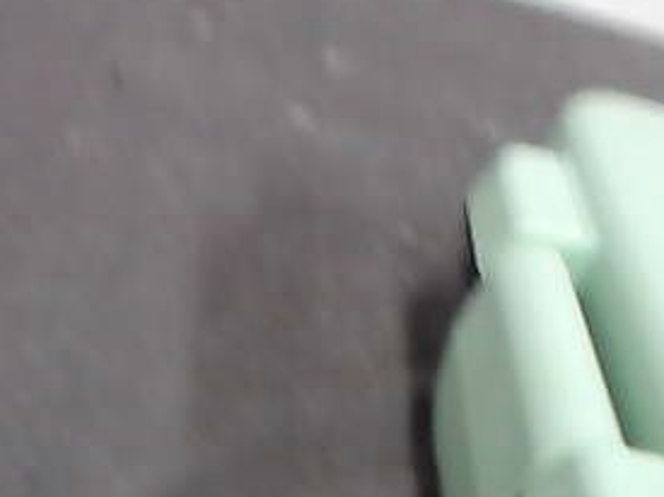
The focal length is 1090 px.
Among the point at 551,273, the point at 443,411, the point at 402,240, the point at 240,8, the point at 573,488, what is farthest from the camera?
the point at 240,8

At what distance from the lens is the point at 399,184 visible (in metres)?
0.445

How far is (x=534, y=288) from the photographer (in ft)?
0.863

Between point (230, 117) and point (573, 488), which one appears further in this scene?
point (230, 117)

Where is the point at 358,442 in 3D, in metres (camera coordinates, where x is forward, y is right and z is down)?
(0.308, 0.007, 0.055)

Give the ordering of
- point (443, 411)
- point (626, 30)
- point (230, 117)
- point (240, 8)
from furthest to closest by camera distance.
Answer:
point (626, 30) > point (240, 8) > point (230, 117) > point (443, 411)

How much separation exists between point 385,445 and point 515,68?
1.105 feet

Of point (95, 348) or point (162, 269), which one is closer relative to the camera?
point (95, 348)

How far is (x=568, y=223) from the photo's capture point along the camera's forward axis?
28.3cm

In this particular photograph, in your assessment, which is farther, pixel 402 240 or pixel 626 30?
pixel 626 30

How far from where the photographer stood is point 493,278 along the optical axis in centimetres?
27.7

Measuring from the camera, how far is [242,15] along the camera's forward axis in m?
0.539

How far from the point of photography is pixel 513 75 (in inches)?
23.20

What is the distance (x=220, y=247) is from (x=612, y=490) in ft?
0.645

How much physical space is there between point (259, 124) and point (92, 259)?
129 mm

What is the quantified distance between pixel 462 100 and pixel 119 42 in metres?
0.166

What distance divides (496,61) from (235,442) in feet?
1.183

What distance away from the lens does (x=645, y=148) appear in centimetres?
31.5

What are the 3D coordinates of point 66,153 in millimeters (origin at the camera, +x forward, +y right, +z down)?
(387, -91, -32)

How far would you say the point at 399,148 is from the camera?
47.3 centimetres

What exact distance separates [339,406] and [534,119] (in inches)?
10.68

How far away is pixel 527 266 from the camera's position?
0.888 ft

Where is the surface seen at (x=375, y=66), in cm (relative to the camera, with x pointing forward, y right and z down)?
(53.9, 2.1, -8.8)
